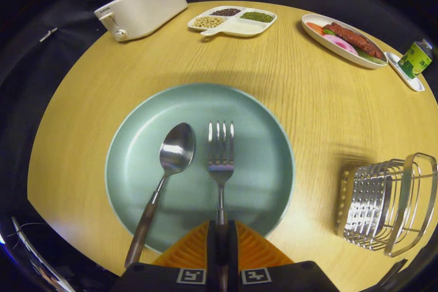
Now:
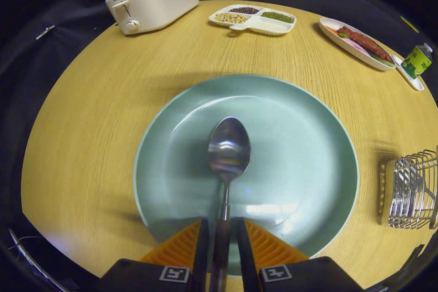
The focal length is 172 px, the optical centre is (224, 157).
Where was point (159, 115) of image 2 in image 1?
[126, 122]
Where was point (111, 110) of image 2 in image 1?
[99, 113]
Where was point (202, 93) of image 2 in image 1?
[163, 100]
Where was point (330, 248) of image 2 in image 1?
hidden
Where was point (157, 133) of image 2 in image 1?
[125, 136]
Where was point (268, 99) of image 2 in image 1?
[218, 104]
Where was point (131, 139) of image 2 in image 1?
[111, 139]
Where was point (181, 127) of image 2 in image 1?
[144, 130]
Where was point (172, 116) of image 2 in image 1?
[137, 122]
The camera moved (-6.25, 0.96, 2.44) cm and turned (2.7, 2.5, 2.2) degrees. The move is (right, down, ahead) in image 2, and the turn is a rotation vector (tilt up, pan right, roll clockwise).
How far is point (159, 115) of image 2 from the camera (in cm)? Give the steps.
Same point in image 1: (126, 122)
Lens distortion: too large to triangulate
Depth ≈ 14.1 cm
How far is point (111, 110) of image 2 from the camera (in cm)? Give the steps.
Same point in image 1: (99, 113)
Lens distortion: too large to triangulate
Depth ≈ 18.7 cm
